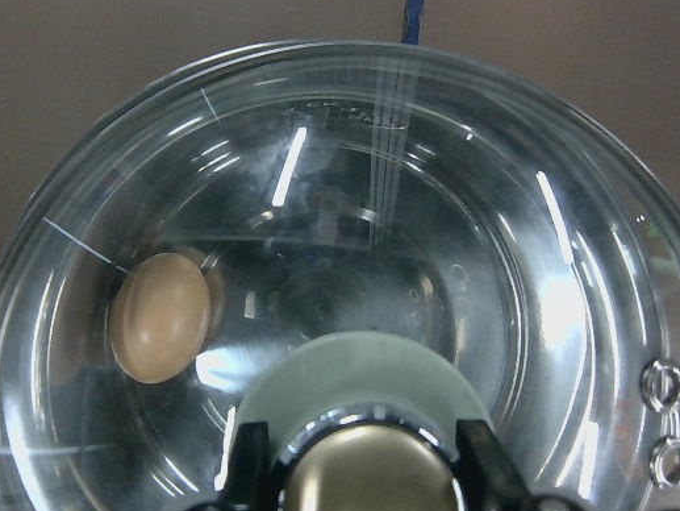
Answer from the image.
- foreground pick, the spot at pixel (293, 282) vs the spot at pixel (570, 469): The spot at pixel (570, 469).
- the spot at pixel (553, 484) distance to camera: 9.9 inches.
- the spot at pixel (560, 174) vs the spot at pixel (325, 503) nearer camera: The spot at pixel (325, 503).
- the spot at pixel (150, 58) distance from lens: 13.0 inches.
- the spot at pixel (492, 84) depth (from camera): 8.3 inches.
